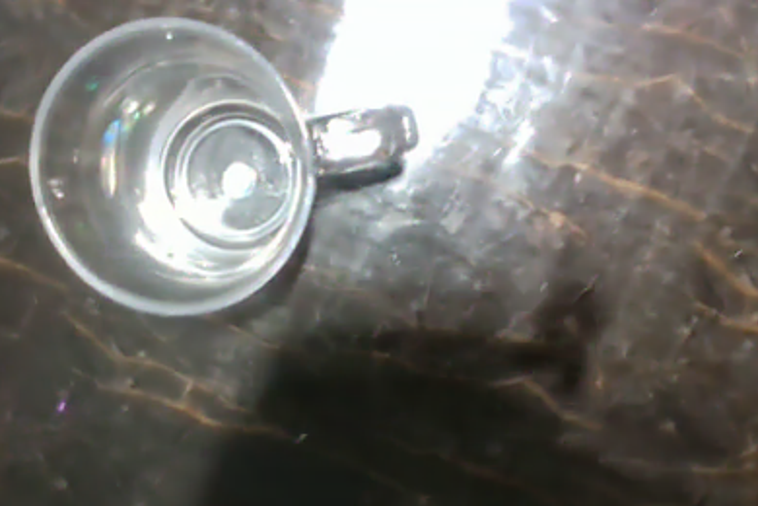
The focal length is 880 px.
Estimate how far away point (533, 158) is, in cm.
39.8
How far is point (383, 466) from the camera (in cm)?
42.9
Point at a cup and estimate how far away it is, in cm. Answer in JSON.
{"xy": [183, 156], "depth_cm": 40.2}
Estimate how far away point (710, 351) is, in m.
0.410
